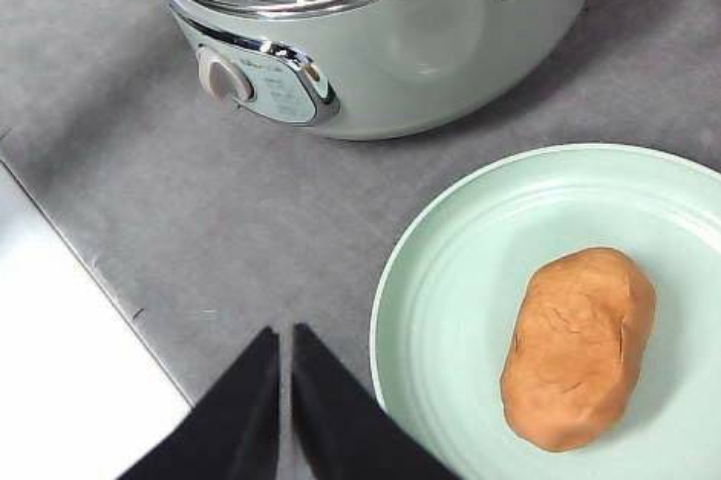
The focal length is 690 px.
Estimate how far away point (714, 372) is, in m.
0.307
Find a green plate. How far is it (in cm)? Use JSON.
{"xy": [672, 476], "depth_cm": 29.4}
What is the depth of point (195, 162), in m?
0.481
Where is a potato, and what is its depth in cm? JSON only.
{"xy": [583, 324], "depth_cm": 28.9}
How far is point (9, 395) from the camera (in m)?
0.450
